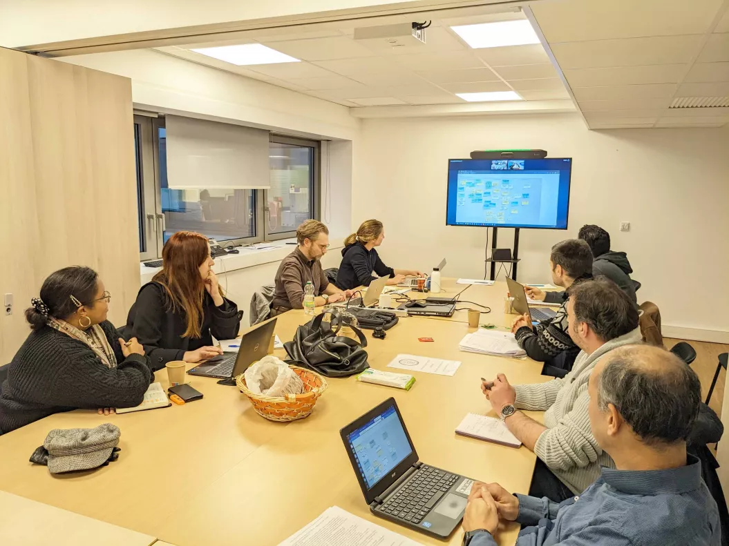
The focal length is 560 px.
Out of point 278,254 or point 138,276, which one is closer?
point 138,276

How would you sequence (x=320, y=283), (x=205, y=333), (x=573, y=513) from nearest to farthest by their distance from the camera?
1. (x=573, y=513)
2. (x=205, y=333)
3. (x=320, y=283)

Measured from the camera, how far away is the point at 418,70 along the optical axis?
469 cm

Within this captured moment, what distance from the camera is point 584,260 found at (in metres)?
3.11

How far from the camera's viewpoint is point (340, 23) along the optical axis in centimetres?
238

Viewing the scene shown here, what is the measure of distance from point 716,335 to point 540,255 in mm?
2096

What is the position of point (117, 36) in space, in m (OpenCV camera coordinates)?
(-1.21, -1.16, 2.75)

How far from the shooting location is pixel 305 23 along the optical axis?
2418mm

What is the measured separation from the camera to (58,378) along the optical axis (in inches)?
76.2

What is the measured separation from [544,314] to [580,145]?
11.0 feet

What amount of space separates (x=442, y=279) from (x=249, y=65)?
2.60m

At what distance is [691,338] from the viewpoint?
6.39m

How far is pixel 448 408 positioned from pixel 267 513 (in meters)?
0.96

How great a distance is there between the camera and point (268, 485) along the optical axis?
162cm

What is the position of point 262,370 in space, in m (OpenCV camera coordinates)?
(-0.39, 0.37, 2.11)

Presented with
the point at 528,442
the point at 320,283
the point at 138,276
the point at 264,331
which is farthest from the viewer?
the point at 320,283

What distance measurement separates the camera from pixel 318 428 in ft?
6.60

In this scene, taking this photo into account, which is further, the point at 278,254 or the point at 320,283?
the point at 278,254

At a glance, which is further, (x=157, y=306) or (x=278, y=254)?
(x=278, y=254)

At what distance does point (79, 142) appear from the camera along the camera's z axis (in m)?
3.19

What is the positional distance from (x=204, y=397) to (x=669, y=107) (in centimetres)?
463

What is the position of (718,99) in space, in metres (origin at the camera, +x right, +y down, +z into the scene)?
(2.83, -1.38, 4.46)

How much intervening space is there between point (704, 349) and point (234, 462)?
5.88 meters
